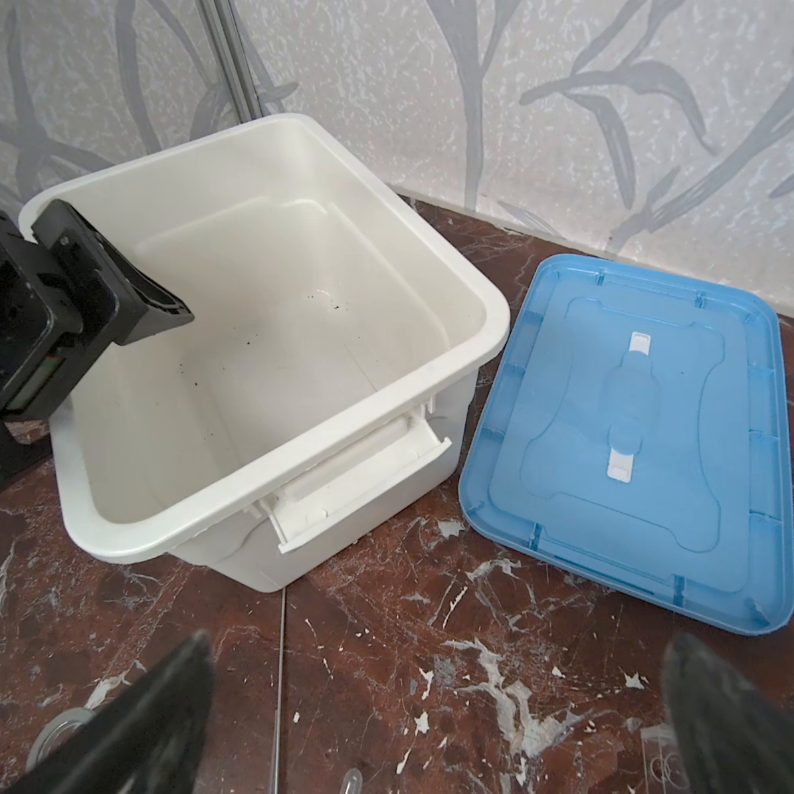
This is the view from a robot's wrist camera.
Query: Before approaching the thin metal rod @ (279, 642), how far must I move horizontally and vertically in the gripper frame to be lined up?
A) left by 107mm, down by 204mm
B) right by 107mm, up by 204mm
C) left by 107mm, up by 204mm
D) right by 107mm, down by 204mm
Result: A
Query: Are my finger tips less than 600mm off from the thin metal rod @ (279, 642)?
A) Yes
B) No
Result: A
